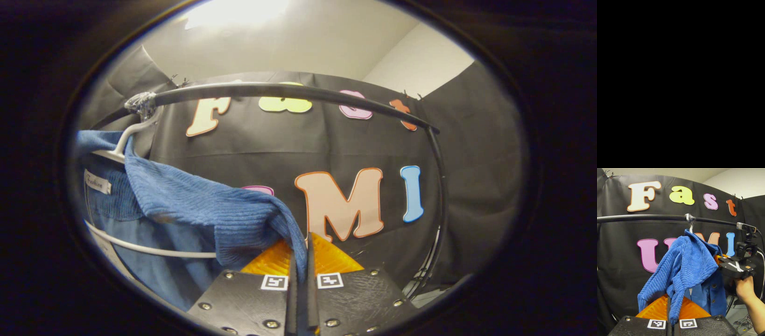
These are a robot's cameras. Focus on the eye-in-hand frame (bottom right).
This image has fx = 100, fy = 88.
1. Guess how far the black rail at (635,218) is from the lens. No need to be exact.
200 mm
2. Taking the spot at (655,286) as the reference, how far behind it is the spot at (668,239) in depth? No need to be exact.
551 mm
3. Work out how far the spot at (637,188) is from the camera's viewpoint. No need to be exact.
531 mm
